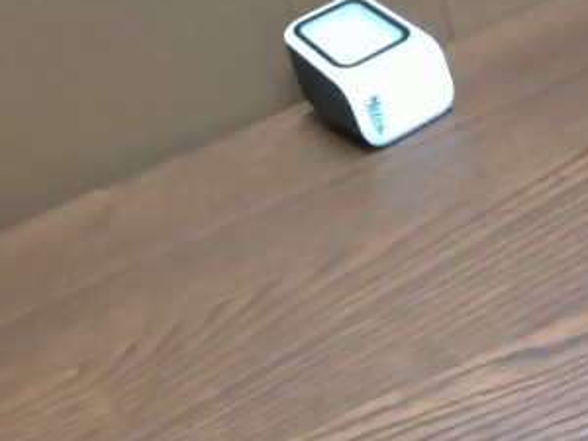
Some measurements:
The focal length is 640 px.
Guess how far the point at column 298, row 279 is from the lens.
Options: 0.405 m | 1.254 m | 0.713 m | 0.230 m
0.405 m
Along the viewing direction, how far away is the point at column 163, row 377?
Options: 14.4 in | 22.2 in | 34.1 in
14.4 in
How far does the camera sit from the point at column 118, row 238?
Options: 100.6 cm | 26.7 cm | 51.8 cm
51.8 cm
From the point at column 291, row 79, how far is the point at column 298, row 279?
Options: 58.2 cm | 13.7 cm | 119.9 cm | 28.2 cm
28.2 cm
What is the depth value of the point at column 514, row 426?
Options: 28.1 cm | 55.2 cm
28.1 cm
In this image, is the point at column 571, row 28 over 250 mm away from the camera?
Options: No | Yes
Yes
